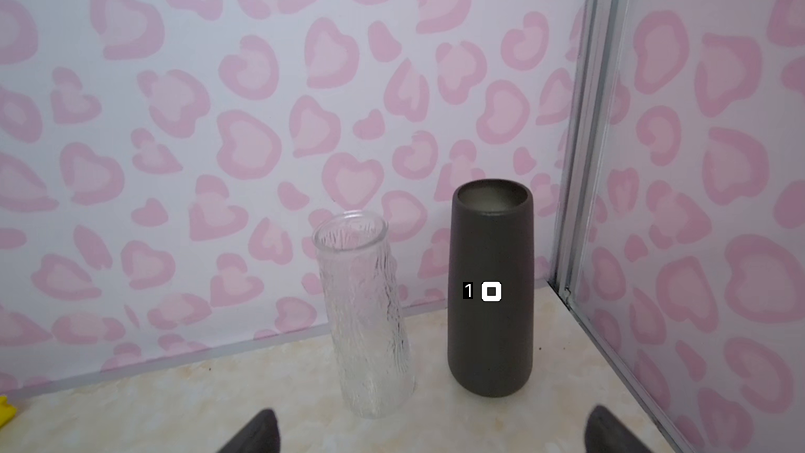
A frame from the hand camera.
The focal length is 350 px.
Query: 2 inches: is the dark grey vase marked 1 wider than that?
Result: Yes
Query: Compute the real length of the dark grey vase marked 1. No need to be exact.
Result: About 9 inches
